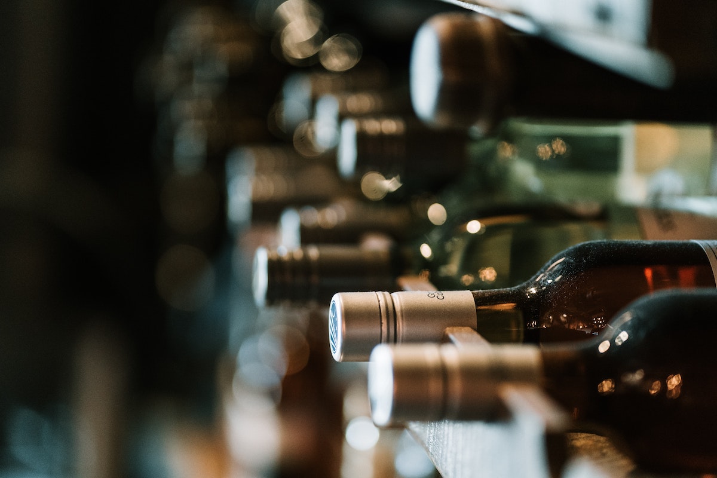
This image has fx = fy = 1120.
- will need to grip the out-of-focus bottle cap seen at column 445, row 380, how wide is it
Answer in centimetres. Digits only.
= 2.5
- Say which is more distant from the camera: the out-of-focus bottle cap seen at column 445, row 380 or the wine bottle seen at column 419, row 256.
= wine bottle
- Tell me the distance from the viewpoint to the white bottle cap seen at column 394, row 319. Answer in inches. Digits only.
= 17.4
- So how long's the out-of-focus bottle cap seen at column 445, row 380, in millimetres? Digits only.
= 58
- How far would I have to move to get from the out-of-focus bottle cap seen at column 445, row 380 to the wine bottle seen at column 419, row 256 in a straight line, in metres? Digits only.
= 0.263
